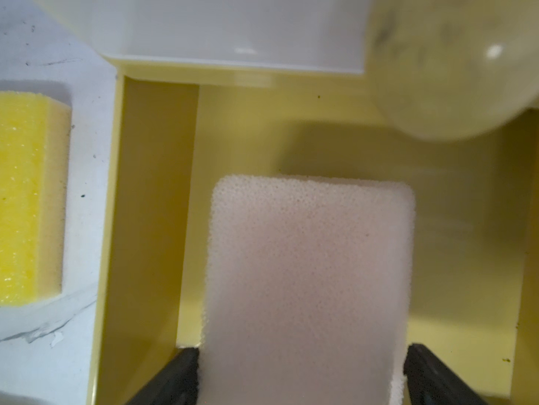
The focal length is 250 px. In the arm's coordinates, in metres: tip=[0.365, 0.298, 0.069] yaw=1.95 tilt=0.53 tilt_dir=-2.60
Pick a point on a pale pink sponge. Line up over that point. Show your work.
Pale pink sponge: pixel (311, 241)
Spot straight below the gripper: (302, 359)
Offset right in the picture ≈ 0.004 m
Offset up in the picture ≈ 0.043 m
Picture right, in the arm's axes = (cos(yaw), sin(yaw)) = (cos(1.95), sin(1.95)) = (-0.370, 0.929)
Picture up, in the arm's axes = (-sin(yaw), cos(yaw)) = (-0.929, -0.370)
Move = offset right · picture right + offset up · picture up = 0.004 · (-0.370, 0.929) + 0.043 · (-0.929, -0.370) = (-0.041, -0.012) m
New position = tip + move = (0.365, 0.298) + (-0.041, -0.012) = (0.324, 0.286) m
Length of the move = √((-0.041)² + (-0.012)²) = 0.043 m
Lined up already (within 0.02 m)? 0.043 ≥ 0.02, so no
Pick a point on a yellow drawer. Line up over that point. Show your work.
Yellow drawer: pixel (538, 246)
Spot straight below the gripper: (302, 359)
Offset right in the picture ≈ 0.117 m
Offset up in the picture ≈ 0.040 m
Picture right, in the arm's axes = (cos(yaw), sin(yaw)) = (cos(1.95), sin(1.95)) = (-0.370, 0.929)
Picture up, in the arm's axes = (-sin(yaw), cos(yaw)) = (-0.929, -0.370)
Move = offset right · picture right + offset up · picture up = 0.117 · (-0.370, 0.929) + 0.040 · (-0.929, -0.370) = (-0.080, 0.094) m
New position = tip + move = (0.365, 0.298) + (-0.080, 0.094) = (0.285, 0.392) m
Length of the move = √((-0.080)² + 0.094²) = 0.123 m
Lined up already (within 0.02 m)? 0.123 ≥ 0.02, so no
